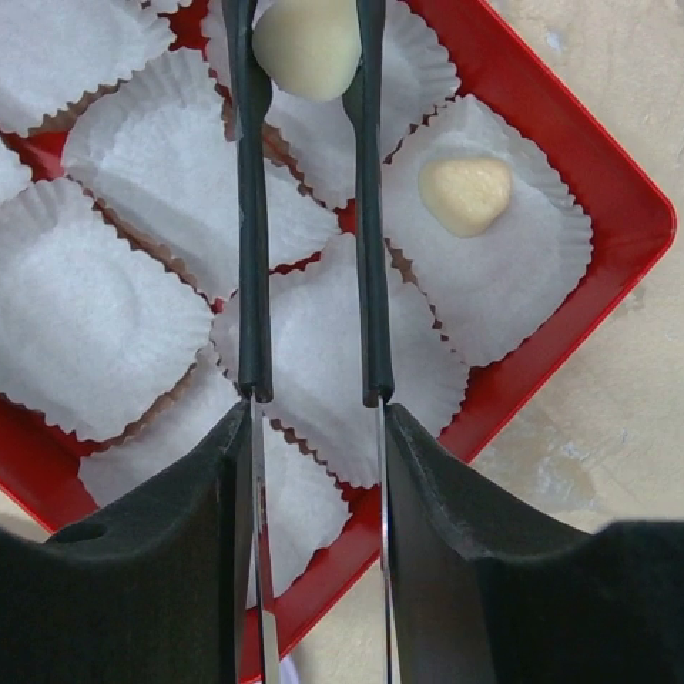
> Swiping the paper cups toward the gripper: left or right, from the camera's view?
Right
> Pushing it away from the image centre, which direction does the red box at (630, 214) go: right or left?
Right
